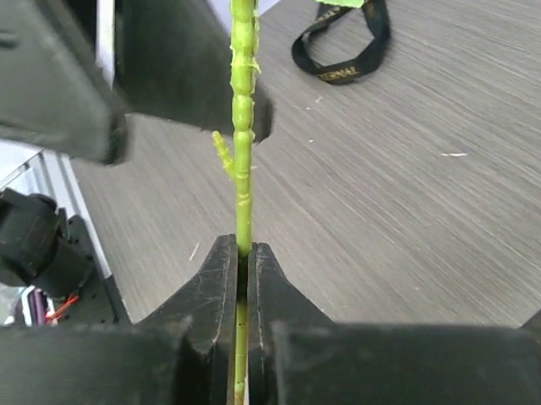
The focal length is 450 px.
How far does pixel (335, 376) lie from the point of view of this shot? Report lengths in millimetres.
32 millimetres
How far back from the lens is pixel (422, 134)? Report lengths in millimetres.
478 millimetres
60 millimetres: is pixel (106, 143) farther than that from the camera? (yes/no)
yes
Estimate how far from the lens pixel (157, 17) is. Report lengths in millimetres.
153 millimetres
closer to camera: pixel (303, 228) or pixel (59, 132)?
pixel (59, 132)
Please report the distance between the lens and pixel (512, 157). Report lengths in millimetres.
425 millimetres
